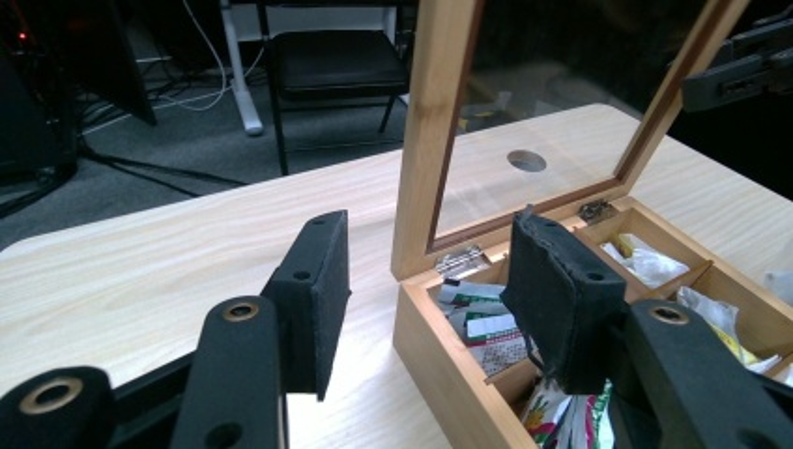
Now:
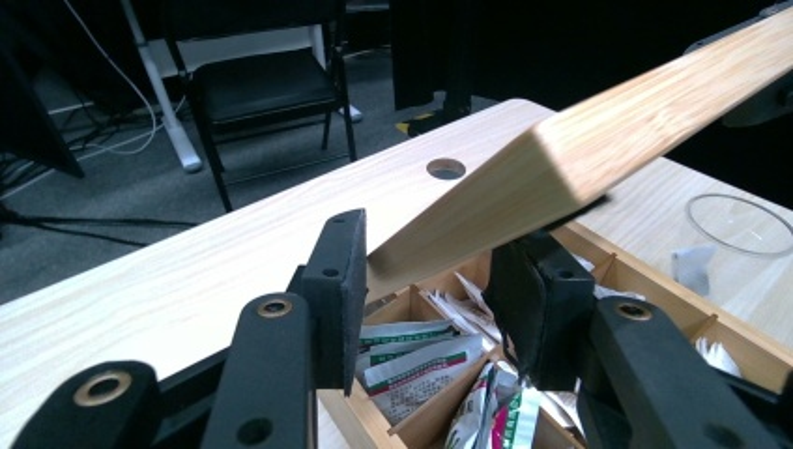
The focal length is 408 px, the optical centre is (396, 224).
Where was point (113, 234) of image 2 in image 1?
[174, 183]
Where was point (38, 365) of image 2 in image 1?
[143, 274]
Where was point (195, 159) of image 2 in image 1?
[257, 124]
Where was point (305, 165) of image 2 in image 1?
[361, 145]
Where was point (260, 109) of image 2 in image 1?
[332, 82]
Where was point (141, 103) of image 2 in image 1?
[214, 64]
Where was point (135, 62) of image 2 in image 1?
[215, 24]
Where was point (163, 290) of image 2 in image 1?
[253, 229]
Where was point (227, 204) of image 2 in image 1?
[284, 170]
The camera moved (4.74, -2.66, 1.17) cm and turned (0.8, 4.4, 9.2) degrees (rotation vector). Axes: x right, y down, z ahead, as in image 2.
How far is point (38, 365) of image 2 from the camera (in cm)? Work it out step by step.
Match in image 1: (143, 274)
Lens distortion: small
With the camera's turn undone = (143, 274) rotated by (-0.8, -4.4, -9.2) degrees = (109, 327)
Disparity in x = 109 - 38 = 71 px
Pixels from centre = 109 - 396 = -287 px
Depth = (focal length * move right - pixels from centre * move ahead) / disparity = (408 * 4.74 - (-287) * 1.17) / 71 = (1933.92 - (-335.79)) / 71 = 2269.71 / 71 = 32.0 cm
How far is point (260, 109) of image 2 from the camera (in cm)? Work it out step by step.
Match in image 1: (332, 82)
Lens distortion: small
With the camera's turn undone = (332, 82) rotated by (-0.8, -4.4, -9.2) degrees = (278, 101)
Disparity in x = 278 - 260 = 18 px
Pixels from centre = 278 - 396 = -118 px
Depth = (focal length * move right - pixels from centre * move ahead) / disparity = (408 * 4.74 - (-118) * 1.17) / 18 = (1933.92 - (-138.06)) / 18 = 2071.98 / 18 = 115.1 cm
